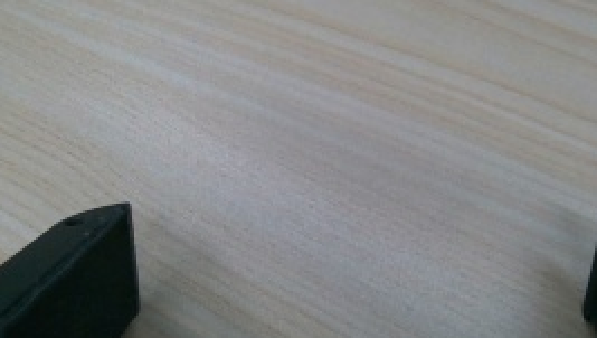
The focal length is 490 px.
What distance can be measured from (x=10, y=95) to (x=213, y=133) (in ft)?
0.180

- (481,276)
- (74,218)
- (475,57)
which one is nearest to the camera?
(74,218)

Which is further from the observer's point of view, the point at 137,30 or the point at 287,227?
the point at 137,30

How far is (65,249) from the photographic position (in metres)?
0.066

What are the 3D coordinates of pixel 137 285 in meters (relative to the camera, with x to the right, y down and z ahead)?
(-0.032, 0.023, 0.098)

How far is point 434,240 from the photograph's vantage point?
10.5 cm

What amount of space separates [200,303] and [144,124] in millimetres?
48

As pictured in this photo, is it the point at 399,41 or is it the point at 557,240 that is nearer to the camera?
the point at 557,240

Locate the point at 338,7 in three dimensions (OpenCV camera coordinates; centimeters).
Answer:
(1.2, -4.6, 14.0)

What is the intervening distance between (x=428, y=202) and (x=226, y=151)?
49mm

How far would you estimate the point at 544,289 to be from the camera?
9.9cm

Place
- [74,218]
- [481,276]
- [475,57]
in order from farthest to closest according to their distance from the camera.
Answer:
[475,57], [481,276], [74,218]

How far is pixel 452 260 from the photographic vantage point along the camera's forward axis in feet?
0.336

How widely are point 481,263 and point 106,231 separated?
0.075 metres

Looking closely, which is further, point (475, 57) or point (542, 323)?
point (475, 57)

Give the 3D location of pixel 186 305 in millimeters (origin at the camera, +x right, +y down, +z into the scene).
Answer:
(-23, 28, 99)

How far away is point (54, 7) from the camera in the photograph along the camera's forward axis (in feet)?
0.468

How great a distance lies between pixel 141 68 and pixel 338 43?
0.174 feet

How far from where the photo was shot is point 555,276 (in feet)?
0.328

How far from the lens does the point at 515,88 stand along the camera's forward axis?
12.5cm

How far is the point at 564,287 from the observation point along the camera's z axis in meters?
0.099

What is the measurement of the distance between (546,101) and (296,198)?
0.069 meters

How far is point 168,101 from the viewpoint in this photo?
0.125 metres
